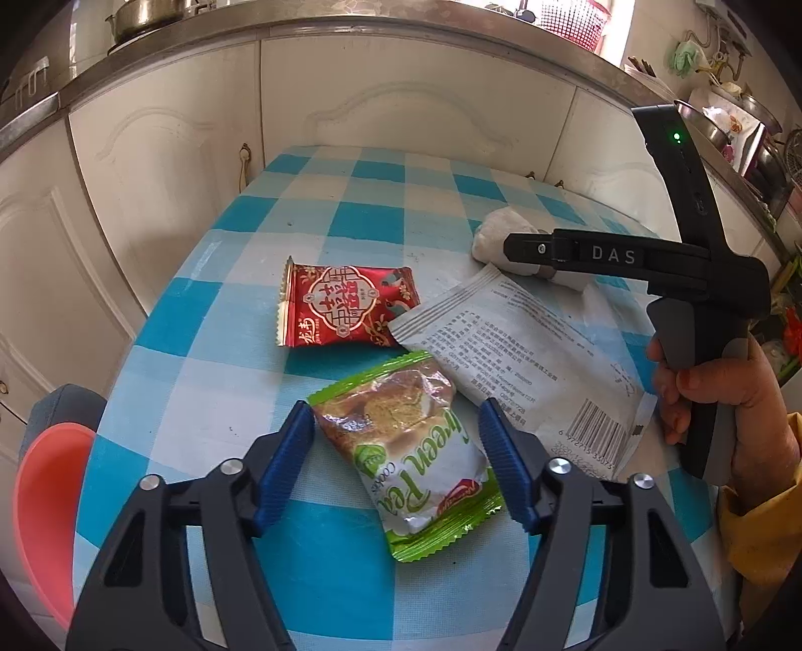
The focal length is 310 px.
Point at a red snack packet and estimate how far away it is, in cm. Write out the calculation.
Position in the image: (346, 306)
Endpoints: (279, 301), (403, 311)
Size in pixels = √((403 - 279)² + (311 - 301)²) = 124 px
Real size ≈ 6.3 cm
Distance from the camera = focal length · real size / size in pixels = 310 · 6.3 / 124 = 15.8 cm
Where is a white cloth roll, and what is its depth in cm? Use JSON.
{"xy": [494, 236], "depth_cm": 19.1}
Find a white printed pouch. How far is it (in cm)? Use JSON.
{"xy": [522, 371], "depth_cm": 13.6}
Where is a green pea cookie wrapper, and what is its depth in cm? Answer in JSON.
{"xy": [411, 451], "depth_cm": 9.9}
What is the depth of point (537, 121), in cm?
30.8
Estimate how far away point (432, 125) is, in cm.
32.7
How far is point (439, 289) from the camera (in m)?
0.188
